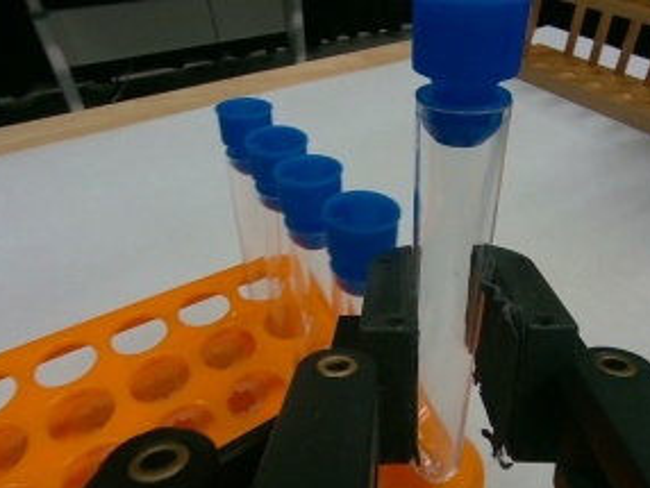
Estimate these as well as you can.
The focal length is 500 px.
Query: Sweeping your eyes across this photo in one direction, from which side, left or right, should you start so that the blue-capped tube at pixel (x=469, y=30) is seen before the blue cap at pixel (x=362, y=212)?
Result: Right.
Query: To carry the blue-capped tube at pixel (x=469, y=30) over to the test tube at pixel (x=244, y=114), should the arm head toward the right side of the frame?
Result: No.
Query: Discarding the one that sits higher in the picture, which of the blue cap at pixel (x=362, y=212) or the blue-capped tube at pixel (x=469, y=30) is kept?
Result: The blue cap.
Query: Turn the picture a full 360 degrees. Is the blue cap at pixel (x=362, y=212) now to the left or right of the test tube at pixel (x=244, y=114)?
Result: Right.
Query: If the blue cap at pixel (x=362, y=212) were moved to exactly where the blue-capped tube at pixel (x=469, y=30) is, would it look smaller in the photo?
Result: No.
